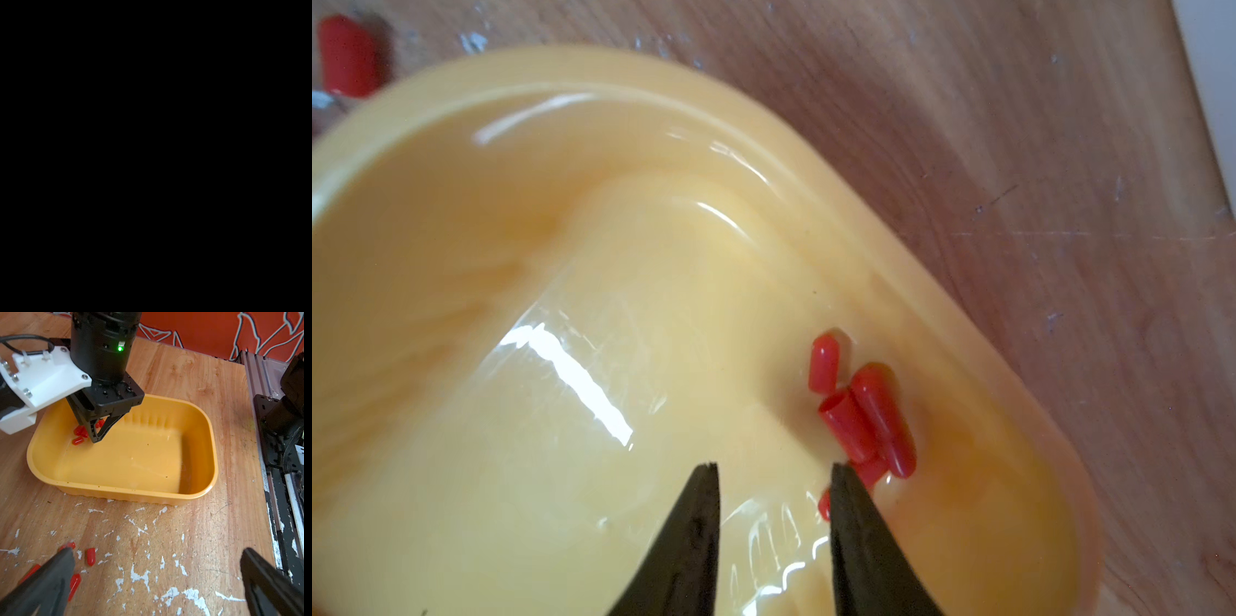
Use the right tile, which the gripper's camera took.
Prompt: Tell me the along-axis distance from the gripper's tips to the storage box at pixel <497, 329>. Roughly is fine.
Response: 3cm

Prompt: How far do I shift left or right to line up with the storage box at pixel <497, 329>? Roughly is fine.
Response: 9cm left

